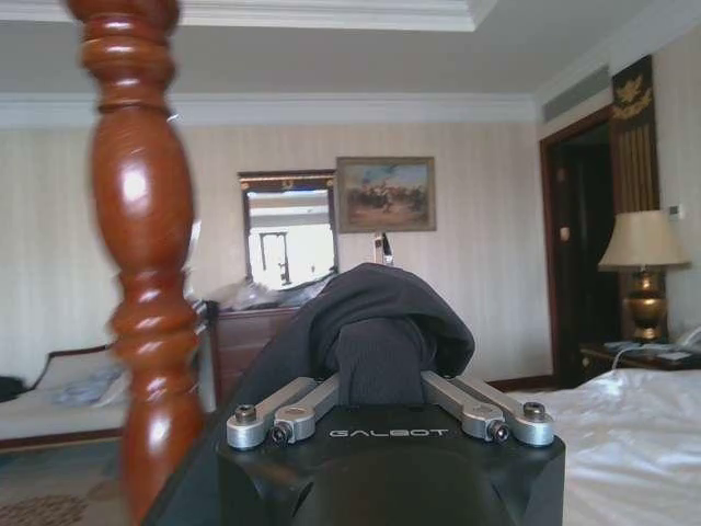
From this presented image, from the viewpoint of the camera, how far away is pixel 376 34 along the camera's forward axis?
8.485ft

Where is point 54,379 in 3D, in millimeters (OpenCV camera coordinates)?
(-2092, 775, 2986)

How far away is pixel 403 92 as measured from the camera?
348.4cm

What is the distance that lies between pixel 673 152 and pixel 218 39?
2705 millimetres

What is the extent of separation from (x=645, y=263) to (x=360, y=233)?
6.358 ft

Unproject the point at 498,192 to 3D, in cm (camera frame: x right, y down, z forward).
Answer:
(124.2, -65.4, 368.7)

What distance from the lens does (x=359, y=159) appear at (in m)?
3.484

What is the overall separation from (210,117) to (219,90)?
0.740ft

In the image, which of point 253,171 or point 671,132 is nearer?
point 671,132

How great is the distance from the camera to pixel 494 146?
3682 millimetres

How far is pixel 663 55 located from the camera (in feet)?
8.108

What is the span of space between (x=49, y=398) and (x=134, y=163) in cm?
313.1

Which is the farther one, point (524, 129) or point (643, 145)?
point (524, 129)

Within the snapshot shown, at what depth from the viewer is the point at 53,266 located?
3.135 m

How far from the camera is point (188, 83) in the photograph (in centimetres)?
305.8

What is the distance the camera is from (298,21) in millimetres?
2417

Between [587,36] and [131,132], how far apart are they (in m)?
3.292

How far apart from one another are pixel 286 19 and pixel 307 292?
5.452ft

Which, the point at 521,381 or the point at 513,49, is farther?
the point at 521,381

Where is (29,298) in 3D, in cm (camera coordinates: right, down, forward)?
(-235.9, 21.7, 310.5)

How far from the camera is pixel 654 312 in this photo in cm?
236.3
